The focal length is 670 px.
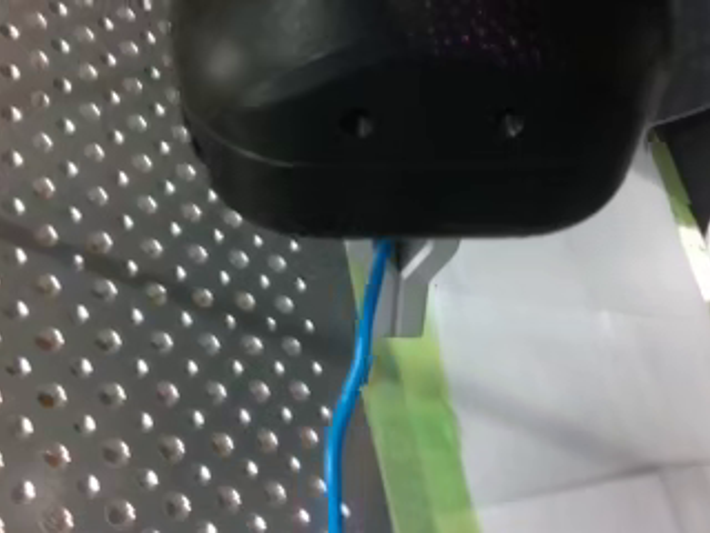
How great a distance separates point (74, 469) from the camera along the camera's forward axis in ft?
0.718

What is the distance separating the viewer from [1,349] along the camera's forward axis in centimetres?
22.1

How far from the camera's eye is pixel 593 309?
47.1 centimetres

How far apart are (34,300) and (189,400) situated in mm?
66

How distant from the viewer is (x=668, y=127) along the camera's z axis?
0.690 meters

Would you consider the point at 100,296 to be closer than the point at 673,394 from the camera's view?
Yes

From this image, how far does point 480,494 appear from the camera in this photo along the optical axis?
0.327 metres

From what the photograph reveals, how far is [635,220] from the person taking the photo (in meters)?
0.574

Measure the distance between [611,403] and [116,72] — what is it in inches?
13.64

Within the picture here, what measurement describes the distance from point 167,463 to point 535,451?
211 mm

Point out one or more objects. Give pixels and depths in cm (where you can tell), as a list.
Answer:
- perforated counter (34, 276): 23.8 cm
- blue cable (345, 411)

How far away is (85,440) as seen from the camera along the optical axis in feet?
0.737

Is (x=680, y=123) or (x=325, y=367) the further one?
(x=680, y=123)

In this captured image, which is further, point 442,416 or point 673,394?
point 673,394

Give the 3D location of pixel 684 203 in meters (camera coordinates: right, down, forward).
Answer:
(0.315, -0.060, 0.655)

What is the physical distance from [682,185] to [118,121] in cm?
56.9

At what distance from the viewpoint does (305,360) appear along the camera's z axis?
29.5 centimetres

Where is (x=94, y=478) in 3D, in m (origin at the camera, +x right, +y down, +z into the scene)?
(-0.087, 0.070, 0.221)
